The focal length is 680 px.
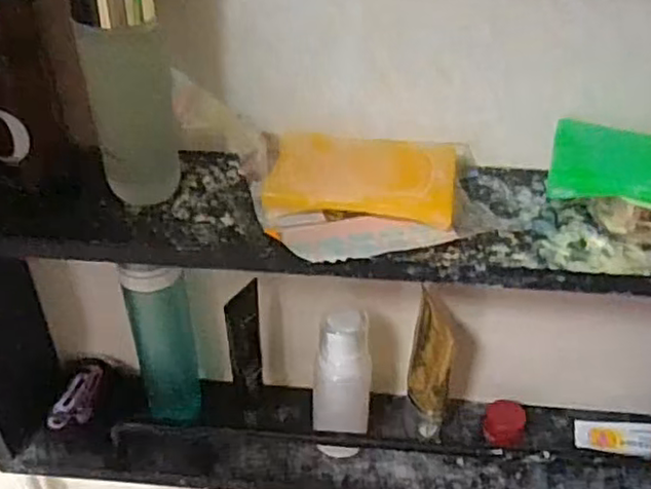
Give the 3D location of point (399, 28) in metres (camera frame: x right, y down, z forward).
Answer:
(0.046, -0.132, 0.418)

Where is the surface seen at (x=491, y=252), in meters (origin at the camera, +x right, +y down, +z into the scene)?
(0.095, 0.004, 0.390)

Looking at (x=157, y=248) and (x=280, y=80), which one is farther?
(x=280, y=80)

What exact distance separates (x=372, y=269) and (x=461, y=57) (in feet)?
0.49

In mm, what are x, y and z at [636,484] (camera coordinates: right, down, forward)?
(242, 187, 533)

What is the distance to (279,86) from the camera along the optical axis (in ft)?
1.45

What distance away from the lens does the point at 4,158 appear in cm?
39.9

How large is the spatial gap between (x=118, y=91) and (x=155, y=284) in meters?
0.15

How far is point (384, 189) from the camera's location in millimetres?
402

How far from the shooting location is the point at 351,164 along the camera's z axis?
1.371 feet

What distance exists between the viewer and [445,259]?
387 mm

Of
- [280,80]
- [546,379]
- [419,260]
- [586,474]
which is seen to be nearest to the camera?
[419,260]

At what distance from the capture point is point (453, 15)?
16.25 inches

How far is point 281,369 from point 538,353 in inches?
8.76

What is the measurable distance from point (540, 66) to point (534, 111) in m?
0.03

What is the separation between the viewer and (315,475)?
0.54 m

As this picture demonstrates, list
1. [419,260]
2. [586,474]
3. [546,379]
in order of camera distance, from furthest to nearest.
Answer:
[546,379] > [586,474] > [419,260]

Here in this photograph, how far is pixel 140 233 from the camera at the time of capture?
40.7 centimetres

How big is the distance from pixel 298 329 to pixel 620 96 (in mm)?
295

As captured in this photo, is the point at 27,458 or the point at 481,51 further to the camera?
the point at 27,458

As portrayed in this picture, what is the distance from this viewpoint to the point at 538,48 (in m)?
0.42

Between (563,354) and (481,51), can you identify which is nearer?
(481,51)

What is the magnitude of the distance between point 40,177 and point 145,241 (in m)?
0.08
